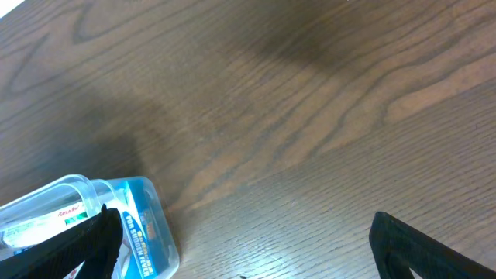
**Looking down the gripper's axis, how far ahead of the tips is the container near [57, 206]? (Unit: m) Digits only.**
0.103

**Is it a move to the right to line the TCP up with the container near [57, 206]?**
No

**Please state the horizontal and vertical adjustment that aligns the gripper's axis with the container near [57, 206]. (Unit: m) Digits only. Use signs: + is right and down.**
[-0.168, 0.076]

